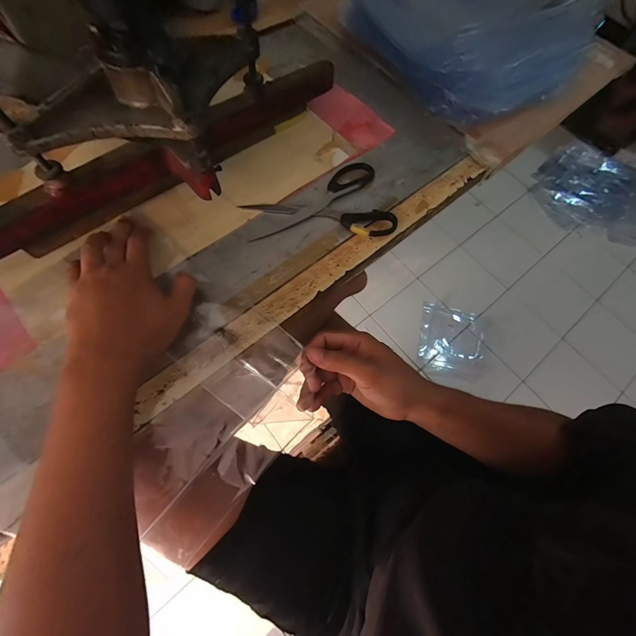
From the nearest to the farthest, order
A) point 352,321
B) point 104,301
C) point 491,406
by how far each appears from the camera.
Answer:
1. point 104,301
2. point 491,406
3. point 352,321

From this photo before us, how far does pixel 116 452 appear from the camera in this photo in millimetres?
240

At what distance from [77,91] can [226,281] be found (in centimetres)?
20.3

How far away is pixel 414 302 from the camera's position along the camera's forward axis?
4.580ft

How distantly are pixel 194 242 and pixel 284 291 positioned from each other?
0.124m

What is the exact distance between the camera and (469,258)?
1.527 meters

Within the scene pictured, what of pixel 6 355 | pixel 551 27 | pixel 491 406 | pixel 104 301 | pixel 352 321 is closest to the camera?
pixel 104 301

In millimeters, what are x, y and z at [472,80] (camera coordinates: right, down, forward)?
(207, -319, 422)

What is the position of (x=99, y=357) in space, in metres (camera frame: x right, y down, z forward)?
(-0.174, 0.032, 0.251)

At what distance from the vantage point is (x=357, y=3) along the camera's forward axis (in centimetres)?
50.0

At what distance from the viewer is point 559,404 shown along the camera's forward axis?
1.294 metres

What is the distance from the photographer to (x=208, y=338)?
0.330 m

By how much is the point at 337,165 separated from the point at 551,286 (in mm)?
1584

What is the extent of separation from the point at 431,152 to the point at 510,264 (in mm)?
1347

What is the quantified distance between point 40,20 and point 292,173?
37.9 centimetres

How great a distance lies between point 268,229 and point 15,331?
0.283 m

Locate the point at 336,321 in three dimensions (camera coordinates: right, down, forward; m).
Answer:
(0.037, 0.008, 0.648)

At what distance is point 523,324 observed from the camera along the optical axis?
1.437 m

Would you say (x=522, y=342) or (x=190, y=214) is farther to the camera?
(x=522, y=342)

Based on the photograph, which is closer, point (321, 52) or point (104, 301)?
point (104, 301)

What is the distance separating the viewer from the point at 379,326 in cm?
135.1

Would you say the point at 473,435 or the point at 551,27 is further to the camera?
the point at 551,27

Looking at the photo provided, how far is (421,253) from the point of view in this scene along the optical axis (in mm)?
1476
